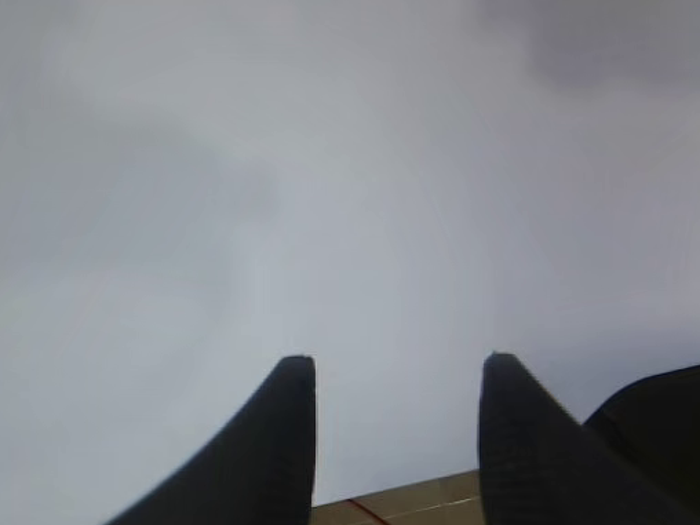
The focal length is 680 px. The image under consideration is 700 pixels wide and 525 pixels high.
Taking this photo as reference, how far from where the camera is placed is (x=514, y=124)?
0.293 metres

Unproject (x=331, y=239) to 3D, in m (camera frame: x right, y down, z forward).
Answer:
(-0.009, -0.011, 0.312)

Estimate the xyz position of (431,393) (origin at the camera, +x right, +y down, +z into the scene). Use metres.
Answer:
(0.038, 0.060, 0.316)

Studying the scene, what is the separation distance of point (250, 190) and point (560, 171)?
0.140 metres

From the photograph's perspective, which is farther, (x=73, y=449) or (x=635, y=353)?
(x=73, y=449)

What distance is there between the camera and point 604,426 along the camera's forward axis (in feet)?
0.994

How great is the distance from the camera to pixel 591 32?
0.283 m

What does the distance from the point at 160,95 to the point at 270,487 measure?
0.262 meters

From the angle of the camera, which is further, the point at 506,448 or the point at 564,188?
the point at 564,188

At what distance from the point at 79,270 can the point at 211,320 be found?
67mm

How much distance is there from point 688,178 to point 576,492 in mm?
249

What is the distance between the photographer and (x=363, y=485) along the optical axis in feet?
1.073

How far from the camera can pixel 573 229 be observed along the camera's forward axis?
0.296 metres

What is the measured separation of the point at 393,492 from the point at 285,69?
202mm

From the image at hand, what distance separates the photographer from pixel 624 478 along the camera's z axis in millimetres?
81

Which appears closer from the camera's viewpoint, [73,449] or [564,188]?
[564,188]

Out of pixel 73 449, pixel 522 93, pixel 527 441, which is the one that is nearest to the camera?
pixel 527 441

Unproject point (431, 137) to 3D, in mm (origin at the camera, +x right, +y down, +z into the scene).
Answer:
(37, -56, 299)

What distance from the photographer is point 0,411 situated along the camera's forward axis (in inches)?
13.67

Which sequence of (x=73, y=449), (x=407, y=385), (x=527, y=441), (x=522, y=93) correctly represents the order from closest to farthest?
(x=527, y=441)
(x=522, y=93)
(x=407, y=385)
(x=73, y=449)

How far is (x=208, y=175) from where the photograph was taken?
0.316 m

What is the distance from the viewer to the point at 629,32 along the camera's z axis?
0.281m

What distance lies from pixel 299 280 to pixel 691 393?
180 millimetres
